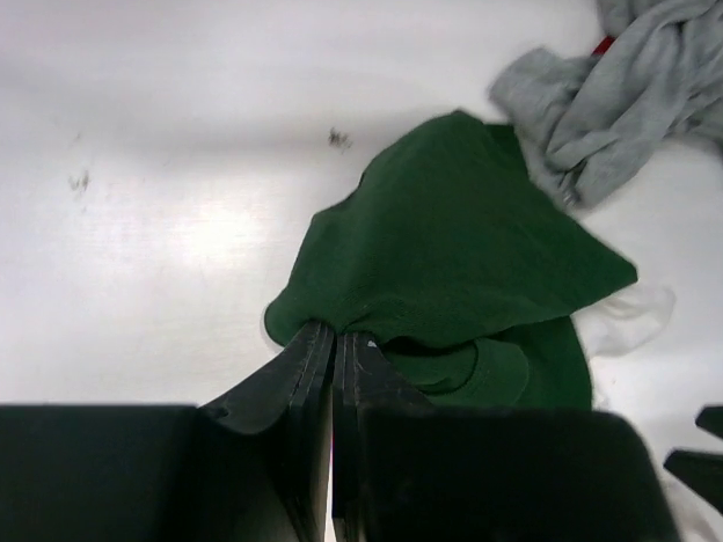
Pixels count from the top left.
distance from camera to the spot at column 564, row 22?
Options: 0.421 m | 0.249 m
0.421 m
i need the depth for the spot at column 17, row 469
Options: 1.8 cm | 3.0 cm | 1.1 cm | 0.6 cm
3.0 cm
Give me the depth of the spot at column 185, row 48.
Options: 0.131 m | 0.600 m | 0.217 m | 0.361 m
0.361 m
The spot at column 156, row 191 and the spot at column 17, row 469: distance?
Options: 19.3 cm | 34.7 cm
34.7 cm
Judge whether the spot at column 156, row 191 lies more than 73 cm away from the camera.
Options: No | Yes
No
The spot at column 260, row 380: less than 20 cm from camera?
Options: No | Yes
Yes
